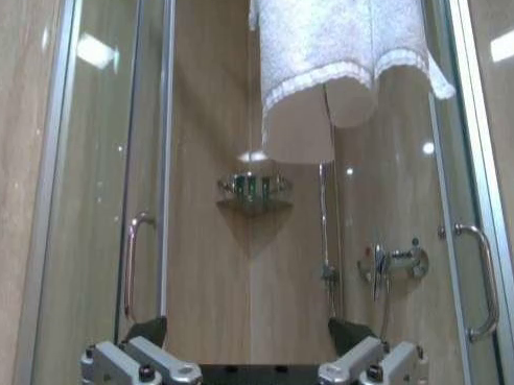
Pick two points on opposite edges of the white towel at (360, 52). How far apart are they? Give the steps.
Real size ~ 19.3 cm
Endpoints: (262, 63), (427, 46)
Apparent size = sqrt((427 - 262)**2 + (63 - 46)**2) = 166 px
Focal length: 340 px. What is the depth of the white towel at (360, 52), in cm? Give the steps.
Depth = focal length * real size / apparent size = 340 * 19.3 / 166 = 39.5 cm
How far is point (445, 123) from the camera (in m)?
0.654
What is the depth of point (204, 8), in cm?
147.7
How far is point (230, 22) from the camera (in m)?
1.608
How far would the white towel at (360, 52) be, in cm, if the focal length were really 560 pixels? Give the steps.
Depth = focal length * real size / apparent size = 560 * 19.3 / 166 = 65.1 cm
